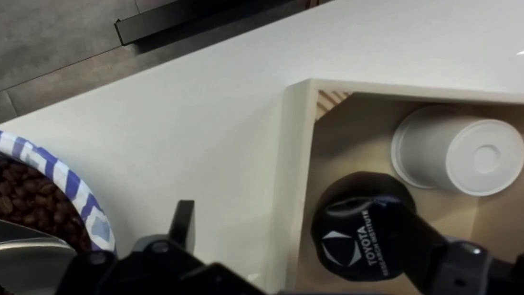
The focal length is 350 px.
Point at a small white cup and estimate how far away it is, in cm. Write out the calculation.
Position in the image: (462, 152)
Edges: (452, 191), (463, 115)
Apparent span = sqrt((463 - 452)^2 + (191 - 115)^2) = 77 px
Physical span: about 3.7 cm
Distance from the camera = focal length * physical span / apparent span = 350 * 3.7 / 77 = 16.8 cm
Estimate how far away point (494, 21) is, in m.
0.203
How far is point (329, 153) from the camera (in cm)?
21.4
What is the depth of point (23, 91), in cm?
108.8
